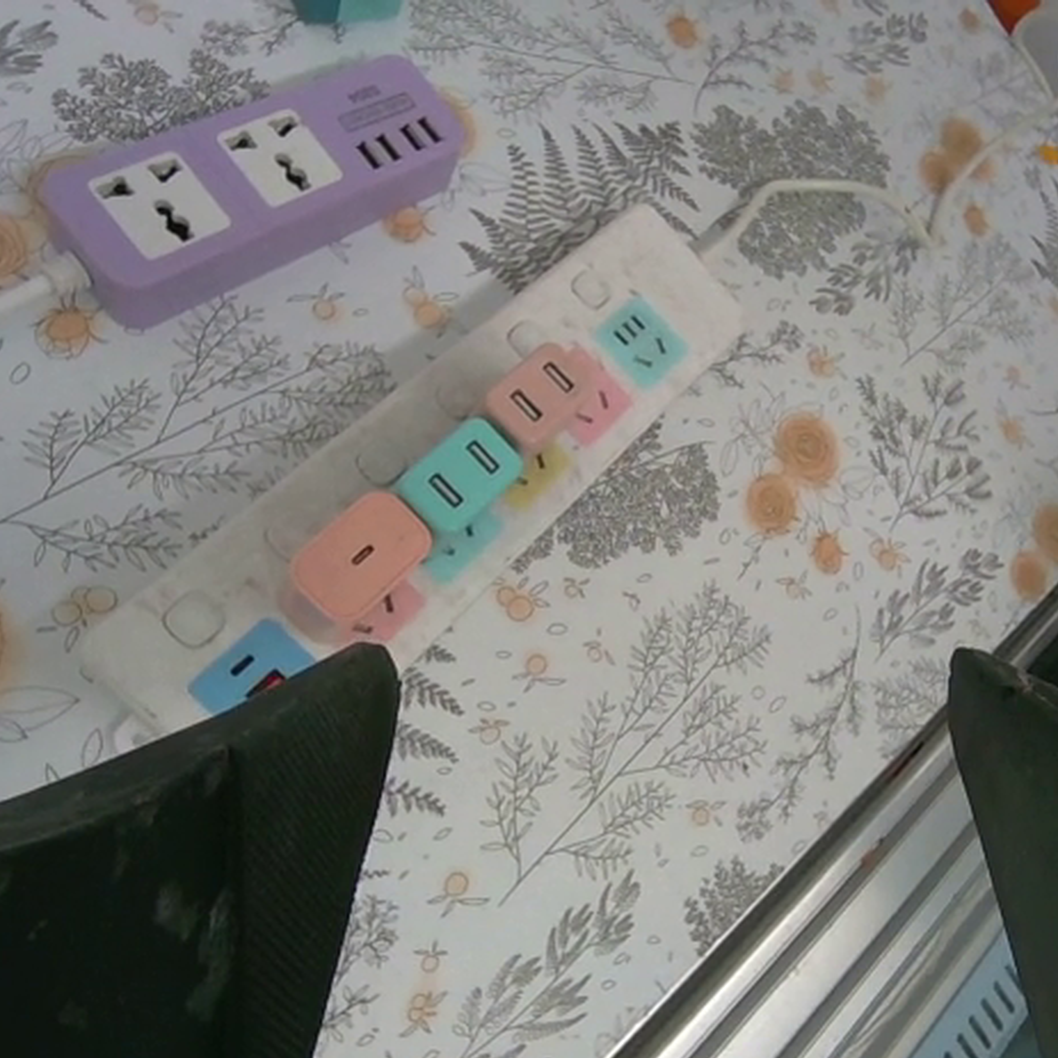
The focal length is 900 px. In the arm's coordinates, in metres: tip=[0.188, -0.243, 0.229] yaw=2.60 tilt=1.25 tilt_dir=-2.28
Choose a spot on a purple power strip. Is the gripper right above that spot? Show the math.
Purple power strip: at (174, 218)
Where the gripper would land: (410, 776)
Gap right in the picture ≈ -0.110 m
Gap up in the picture ≈ 0.188 m
Picture right, in the arm's axes = (cos(yaw), sin(yaw)) = (cos(2.60), sin(2.60)) = (-0.857, 0.516)
Picture up, in the arm's axes = (-sin(yaw), cos(yaw)) = (-0.516, -0.857)
Move = gap right × picture right + gap up × picture up = -0.110 × (-0.857, 0.516) + 0.188 × (-0.516, -0.857) = (-0.003, -0.218) m
Goal = tip + move = (0.188, -0.243) + (-0.003, -0.218) = (0.185, -0.461) m
Distance to move = √((-0.003)² + (-0.218)²) = 0.218 m
Lined up (within 0.02 m)? 0.218 ≥ 0.02, so no
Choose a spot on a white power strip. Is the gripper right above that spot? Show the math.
White power strip: at (170, 638)
Where the gripper would land: (410, 776)
Gap right in the picture ≈ -0.086 m
Gap up in the picture ≈ 0.036 m
Picture right, in the arm's axes = (cos(yaw), sin(yaw)) = (cos(2.60), sin(2.60)) = (-0.857, 0.516)
Picture up, in the arm's axes = (-sin(yaw), cos(yaw)) = (-0.516, -0.857)
Move = gap right × picture right + gap up × picture up = -0.086 × (-0.857, 0.516) + 0.036 × (-0.516, -0.857) = (0.055, -0.075) m
Goal = tip + move = (0.188, -0.243) + (0.055, -0.075) = (0.243, -0.318) m
Distance to move = √(0.055² + (-0.075)²) = 0.093 m
Lined up (within 0.02 m)? 0.093 ≥ 0.02, so no
